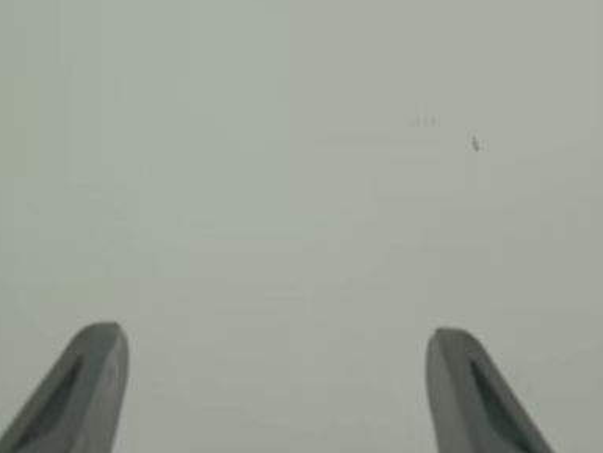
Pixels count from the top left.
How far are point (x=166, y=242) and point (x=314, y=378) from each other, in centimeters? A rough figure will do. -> Around 14 centimeters, point to point.
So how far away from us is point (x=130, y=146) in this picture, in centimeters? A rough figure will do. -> Roughly 52 centimeters from the viewpoint.
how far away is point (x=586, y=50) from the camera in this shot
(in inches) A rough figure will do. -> Around 19 inches.
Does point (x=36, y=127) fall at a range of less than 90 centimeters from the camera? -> yep
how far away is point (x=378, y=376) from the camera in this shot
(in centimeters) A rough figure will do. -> Its depth is about 53 centimeters.
